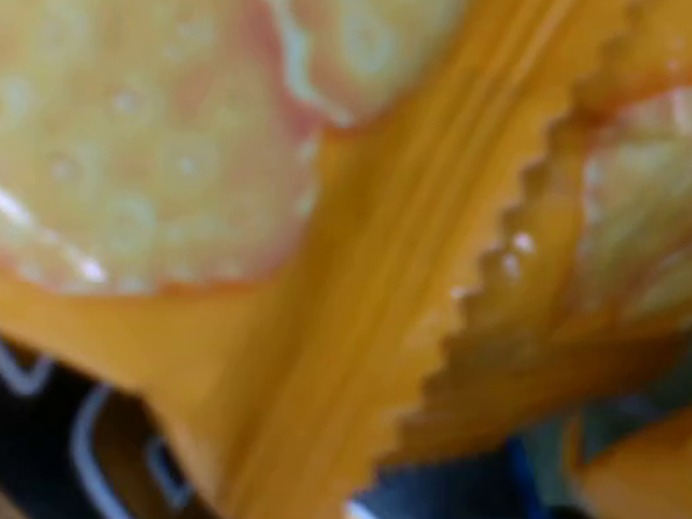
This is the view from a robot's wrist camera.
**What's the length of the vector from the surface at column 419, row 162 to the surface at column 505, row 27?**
0.011 m

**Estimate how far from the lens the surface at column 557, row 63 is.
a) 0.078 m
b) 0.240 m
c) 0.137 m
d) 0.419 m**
a) 0.078 m

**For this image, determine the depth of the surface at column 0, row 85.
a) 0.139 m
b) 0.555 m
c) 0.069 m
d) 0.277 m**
c) 0.069 m

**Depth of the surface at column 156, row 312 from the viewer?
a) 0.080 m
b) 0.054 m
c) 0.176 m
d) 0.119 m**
a) 0.080 m

